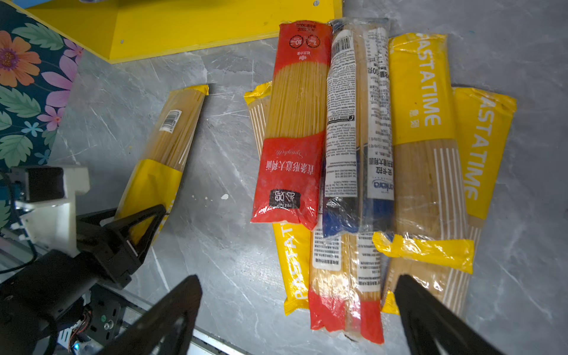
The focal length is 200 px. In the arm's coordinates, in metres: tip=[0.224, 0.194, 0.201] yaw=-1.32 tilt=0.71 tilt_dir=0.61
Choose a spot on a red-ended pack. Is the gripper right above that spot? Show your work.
Red-ended pack: at (287, 195)
Going straight down, the gripper lands at: (332, 240)
Error right in the picture ≈ -0.046 m
Error up in the picture ≈ 0.050 m
Picture right, in the arm's axes = (cos(yaw), sin(yaw)) = (cos(-1.32), sin(-1.32)) = (0.248, -0.969)
Picture up, in the arm's axes = (-sin(yaw), cos(yaw)) = (0.969, 0.248)
Move = error right × picture right + error up × picture up = -0.046 × (0.248, -0.969) + 0.050 × (0.969, 0.248) = (0.037, 0.057) m
New position = tip + move = (0.224, 0.194) + (0.037, 0.057) = (0.261, 0.251) m
Distance to move = √(0.037² + 0.057²) = 0.068 m
Lined up (within 0.02 m)? 0.068 ≥ 0.02, so no
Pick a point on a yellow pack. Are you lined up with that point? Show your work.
Yellow pack: at (423, 121)
Going straight down, the gripper lands at: (332, 240)
Error right in the picture ≈ 0.109 m
Error up in the picture ≈ 0.126 m
Picture right, in the arm's axes = (cos(yaw), sin(yaw)) = (cos(-1.32), sin(-1.32)) = (0.248, -0.969)
Picture up, in the arm's axes = (-sin(yaw), cos(yaw)) = (0.969, 0.248)
Move = error right × picture right + error up × picture up = 0.109 × (0.248, -0.969) + 0.126 × (0.969, 0.248) = (0.149, -0.074) m
New position = tip + move = (0.224, 0.194) + (0.149, -0.074) = (0.373, 0.120) m
Distance to move = √(0.149² + (-0.074)²) = 0.166 m
Lined up (within 0.02 m)? 0.166 ≥ 0.02, so no
